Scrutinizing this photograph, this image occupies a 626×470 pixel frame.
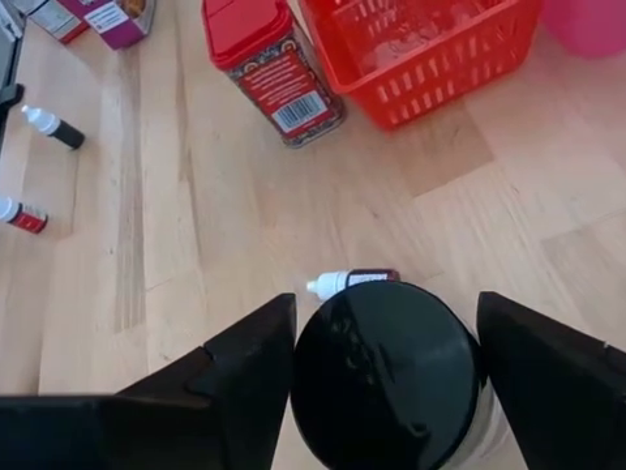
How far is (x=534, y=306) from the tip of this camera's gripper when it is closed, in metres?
0.11

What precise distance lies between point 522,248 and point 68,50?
508 millimetres

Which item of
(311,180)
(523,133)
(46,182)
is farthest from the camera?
(46,182)

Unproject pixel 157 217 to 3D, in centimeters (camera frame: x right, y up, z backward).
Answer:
(-11.2, 1.3, -31.4)

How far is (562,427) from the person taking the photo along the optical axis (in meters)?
0.07

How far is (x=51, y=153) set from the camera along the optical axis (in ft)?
1.36

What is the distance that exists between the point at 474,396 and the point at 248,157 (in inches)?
9.65

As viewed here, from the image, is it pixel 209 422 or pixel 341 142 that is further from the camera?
pixel 341 142

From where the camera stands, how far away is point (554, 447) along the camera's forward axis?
0.231 ft

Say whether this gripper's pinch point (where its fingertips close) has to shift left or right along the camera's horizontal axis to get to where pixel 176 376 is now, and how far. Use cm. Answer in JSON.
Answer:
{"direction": "left", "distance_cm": 3.9}

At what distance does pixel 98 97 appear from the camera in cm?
41.4

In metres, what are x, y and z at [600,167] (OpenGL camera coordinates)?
(0.137, 0.032, -0.190)

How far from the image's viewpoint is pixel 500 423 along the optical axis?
0.17 m

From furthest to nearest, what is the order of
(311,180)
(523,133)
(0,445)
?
1. (311,180)
2. (523,133)
3. (0,445)

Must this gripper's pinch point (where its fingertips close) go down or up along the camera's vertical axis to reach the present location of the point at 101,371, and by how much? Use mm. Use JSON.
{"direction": "down", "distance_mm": 69}

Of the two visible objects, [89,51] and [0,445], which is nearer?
[0,445]

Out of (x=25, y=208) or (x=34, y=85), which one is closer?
(x=25, y=208)

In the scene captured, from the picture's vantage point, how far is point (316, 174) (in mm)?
265

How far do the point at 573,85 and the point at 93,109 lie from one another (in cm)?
39.7

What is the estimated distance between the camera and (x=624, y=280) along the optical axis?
169 mm

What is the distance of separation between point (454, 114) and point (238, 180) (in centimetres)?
14.7

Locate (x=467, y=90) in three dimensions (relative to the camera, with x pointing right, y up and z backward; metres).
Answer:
(0.088, 0.082, -0.234)

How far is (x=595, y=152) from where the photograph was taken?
0.19 m

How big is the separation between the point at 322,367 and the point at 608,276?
0.490 ft

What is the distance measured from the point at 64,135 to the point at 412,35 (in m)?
0.31

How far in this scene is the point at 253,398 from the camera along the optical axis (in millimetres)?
73

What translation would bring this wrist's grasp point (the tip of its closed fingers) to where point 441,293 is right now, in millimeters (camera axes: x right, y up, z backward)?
(45, -9, -95)
